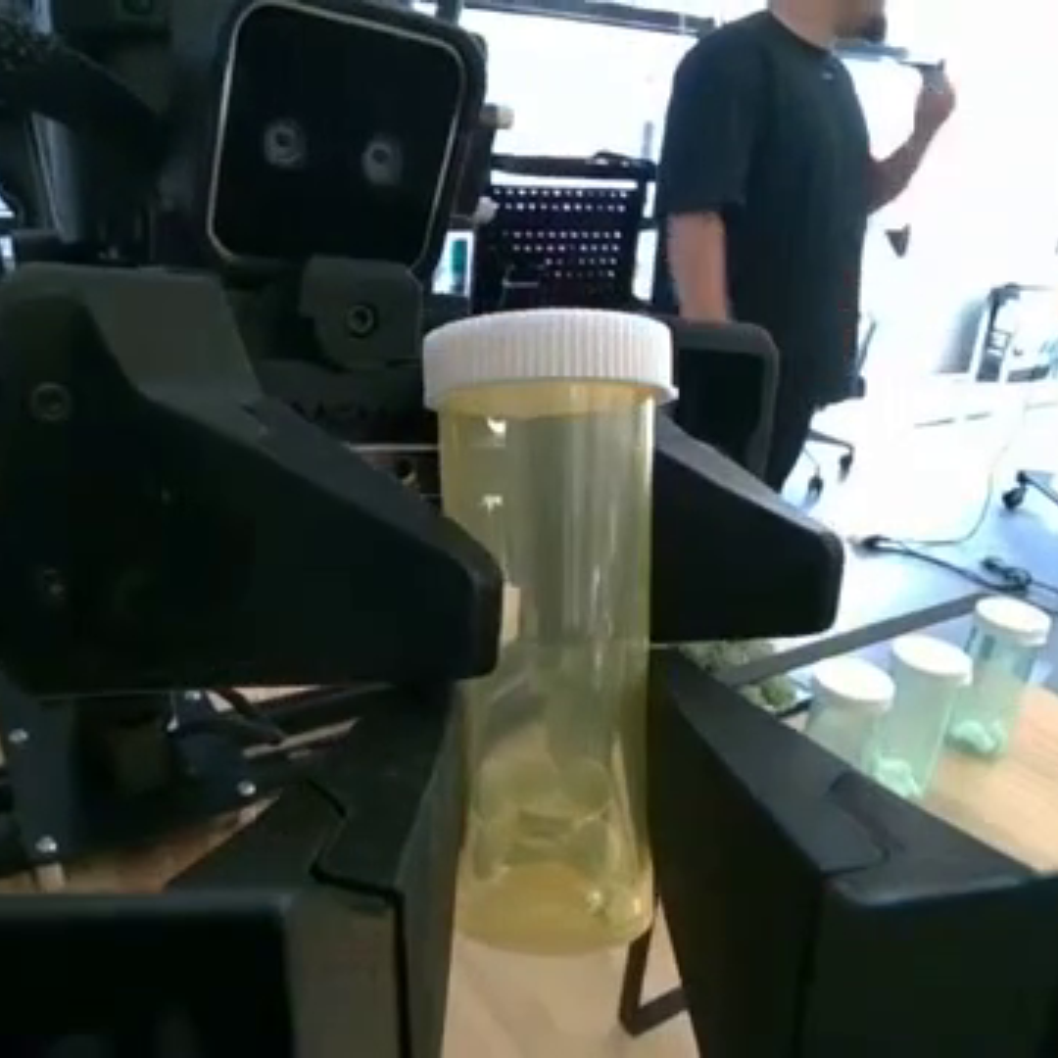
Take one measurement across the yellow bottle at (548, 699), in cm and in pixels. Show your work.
True size ≈ 6.7 cm
Edge pixels: (548, 310), (548, 953)
Size in the image = 953 − 310 = 643 px
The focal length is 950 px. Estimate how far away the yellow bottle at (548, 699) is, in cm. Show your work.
Distance from the camera = focal length × true size / size in the image = 950 × 6.7 / 643 = 9.9 cm
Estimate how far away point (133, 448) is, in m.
0.121
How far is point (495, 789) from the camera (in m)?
0.099
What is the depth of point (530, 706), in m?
0.098
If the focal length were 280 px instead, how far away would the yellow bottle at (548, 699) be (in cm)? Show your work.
Distance from the camera = focal length × true size / size in the image = 280 × 6.7 / 643 = 2.9 cm
